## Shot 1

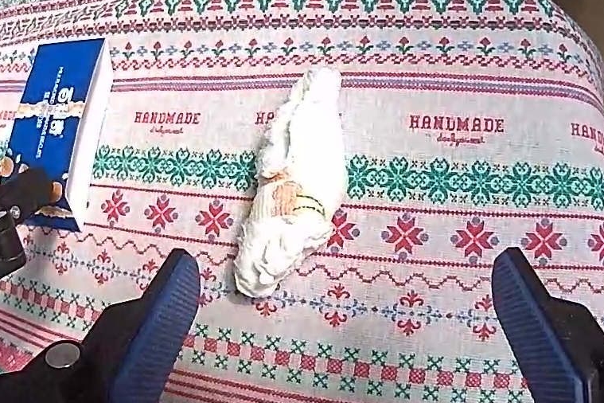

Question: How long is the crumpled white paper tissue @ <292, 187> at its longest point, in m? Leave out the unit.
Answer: 0.088

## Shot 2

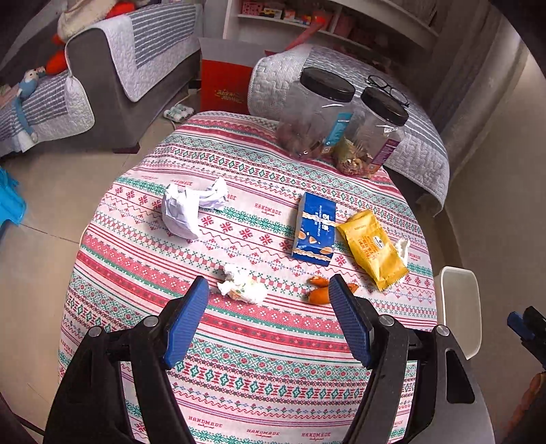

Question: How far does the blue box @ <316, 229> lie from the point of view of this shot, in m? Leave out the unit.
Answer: 0.287

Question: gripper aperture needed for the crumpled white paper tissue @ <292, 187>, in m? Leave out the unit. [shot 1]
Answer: 0.036

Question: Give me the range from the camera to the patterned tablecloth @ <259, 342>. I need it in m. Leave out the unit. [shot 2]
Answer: 0.222

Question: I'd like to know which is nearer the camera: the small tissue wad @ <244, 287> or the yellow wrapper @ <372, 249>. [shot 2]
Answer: small tissue wad

